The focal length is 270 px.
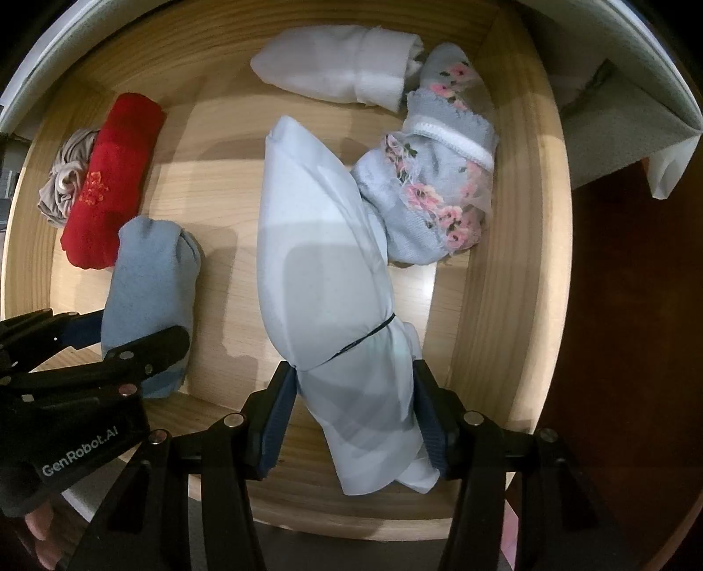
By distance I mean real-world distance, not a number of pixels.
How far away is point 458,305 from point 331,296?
0.277 ft

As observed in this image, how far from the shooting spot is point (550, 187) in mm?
72

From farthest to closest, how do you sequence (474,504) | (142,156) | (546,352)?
(142,156) → (546,352) → (474,504)

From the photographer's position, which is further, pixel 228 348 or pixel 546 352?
pixel 228 348

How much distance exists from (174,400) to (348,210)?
5.89 inches

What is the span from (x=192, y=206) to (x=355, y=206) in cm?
11.1

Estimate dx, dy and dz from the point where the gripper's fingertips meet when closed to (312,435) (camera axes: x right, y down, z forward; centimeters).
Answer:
(-2.3, 3.9, 0.4)

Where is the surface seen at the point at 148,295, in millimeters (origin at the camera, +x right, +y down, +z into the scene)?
(-93, -1, 98)

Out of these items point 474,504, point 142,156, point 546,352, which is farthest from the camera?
point 142,156

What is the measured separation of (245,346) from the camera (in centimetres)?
13.7

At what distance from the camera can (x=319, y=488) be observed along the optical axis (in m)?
0.096

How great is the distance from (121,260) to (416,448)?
0.150m

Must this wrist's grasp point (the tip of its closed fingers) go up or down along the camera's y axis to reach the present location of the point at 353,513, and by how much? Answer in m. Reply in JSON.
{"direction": "down", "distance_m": 0.049}

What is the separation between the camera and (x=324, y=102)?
0.131 metres

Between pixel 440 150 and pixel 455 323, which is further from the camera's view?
pixel 455 323

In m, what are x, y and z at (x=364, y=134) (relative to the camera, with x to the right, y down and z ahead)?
(0.006, -0.091, 0.132)

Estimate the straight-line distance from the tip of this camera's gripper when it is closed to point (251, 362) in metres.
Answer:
0.057

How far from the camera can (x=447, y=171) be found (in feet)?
0.295

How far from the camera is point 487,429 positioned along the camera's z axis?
6.3 centimetres

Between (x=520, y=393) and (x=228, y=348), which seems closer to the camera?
(x=520, y=393)

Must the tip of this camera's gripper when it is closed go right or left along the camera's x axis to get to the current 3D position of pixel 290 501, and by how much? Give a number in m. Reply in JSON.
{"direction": "left", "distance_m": 0.026}

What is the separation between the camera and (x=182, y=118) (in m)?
0.134

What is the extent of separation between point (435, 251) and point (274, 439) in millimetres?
91

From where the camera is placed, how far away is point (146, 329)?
98 mm

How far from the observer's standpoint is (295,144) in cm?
7.8

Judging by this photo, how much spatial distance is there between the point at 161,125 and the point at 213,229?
11.2 centimetres

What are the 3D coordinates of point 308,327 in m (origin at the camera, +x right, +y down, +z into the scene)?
(-0.014, 0.009, 0.085)
